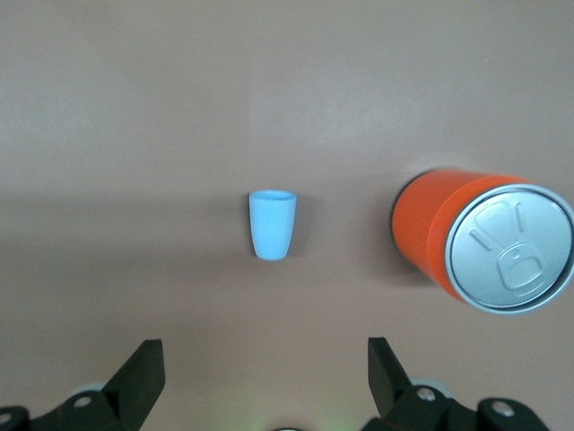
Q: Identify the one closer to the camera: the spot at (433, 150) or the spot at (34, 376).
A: The spot at (433, 150).
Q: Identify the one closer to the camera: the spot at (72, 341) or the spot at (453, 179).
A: The spot at (453, 179).
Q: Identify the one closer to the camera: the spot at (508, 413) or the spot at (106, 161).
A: The spot at (508, 413).
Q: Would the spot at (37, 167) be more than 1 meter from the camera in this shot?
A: No.
